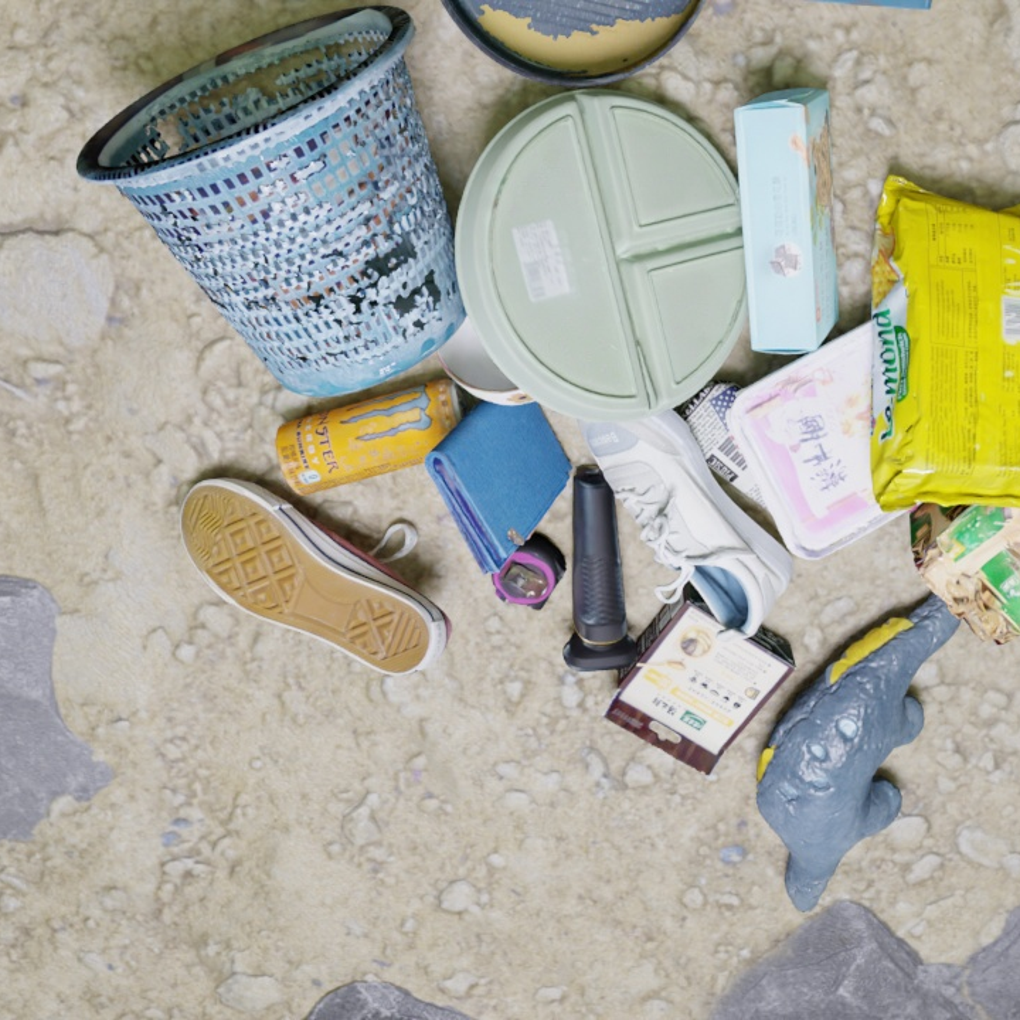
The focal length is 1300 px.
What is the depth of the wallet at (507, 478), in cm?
97.0
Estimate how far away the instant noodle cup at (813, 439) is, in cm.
97.0
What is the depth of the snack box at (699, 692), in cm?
109.0
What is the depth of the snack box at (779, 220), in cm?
91.8
